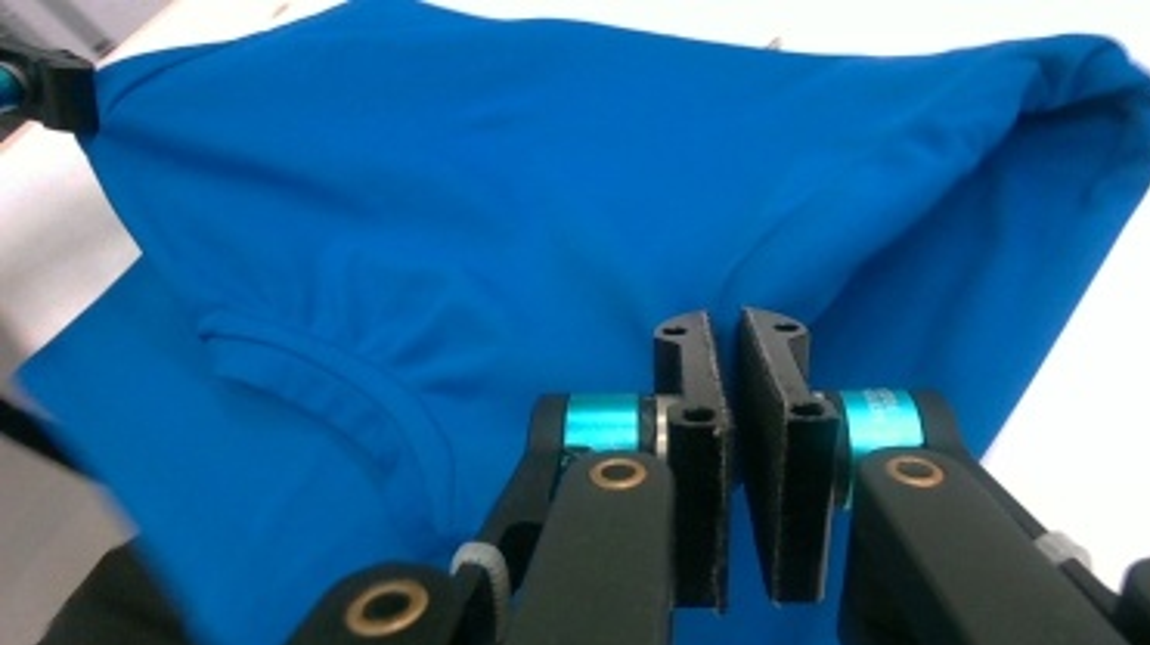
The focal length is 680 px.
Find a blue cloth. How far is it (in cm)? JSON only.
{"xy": [435, 193], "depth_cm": 21.4}
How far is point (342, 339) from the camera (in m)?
0.21
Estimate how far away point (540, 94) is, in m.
0.22
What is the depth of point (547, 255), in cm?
19.7
